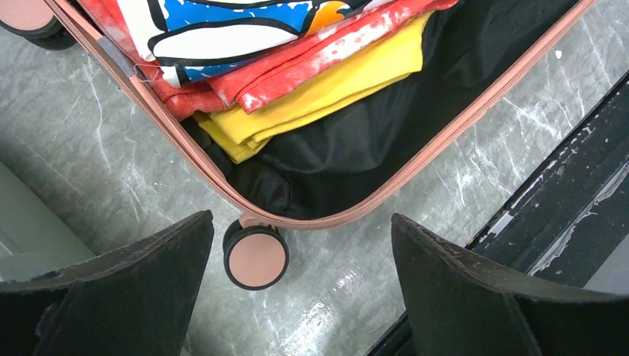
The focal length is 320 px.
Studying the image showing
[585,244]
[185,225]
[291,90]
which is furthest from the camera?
[585,244]

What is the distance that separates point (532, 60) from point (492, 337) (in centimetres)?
24.2

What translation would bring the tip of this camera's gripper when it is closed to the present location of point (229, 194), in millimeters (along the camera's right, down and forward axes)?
(-48, -8, 58)

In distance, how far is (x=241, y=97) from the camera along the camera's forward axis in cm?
22.8

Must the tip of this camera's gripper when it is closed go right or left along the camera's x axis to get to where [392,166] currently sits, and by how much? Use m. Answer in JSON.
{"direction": "right", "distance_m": 0.069}

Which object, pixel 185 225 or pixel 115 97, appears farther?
pixel 115 97

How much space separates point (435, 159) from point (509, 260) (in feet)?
0.444

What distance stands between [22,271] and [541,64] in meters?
0.505

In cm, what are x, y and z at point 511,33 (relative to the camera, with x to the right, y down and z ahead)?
(17.6, -13.0, 28.1)

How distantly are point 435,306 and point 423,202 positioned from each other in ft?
0.848

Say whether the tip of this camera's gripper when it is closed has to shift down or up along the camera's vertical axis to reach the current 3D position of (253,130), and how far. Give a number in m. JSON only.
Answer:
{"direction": "up", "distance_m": 0.056}

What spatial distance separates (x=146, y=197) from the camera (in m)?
0.310

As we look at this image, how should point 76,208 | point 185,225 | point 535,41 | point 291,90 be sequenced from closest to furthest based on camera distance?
point 185,225
point 291,90
point 535,41
point 76,208

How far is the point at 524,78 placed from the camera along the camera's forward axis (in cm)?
36.3

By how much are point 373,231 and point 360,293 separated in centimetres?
6.5

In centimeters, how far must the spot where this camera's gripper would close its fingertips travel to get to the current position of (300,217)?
8.6

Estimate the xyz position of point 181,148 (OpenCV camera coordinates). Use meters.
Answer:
(-0.084, -0.020, 0.203)

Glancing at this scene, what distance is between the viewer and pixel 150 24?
20.7 centimetres

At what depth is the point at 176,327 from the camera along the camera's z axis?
0.111 metres

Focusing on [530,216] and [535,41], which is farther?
[530,216]

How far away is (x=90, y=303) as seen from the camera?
68 mm

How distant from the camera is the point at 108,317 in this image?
0.074 meters

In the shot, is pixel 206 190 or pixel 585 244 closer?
pixel 206 190

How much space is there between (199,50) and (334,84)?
0.114 m

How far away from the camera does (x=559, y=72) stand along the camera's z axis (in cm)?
36.8

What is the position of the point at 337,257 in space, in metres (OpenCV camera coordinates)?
(0.025, 0.079, 0.325)

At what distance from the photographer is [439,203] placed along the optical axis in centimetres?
34.1
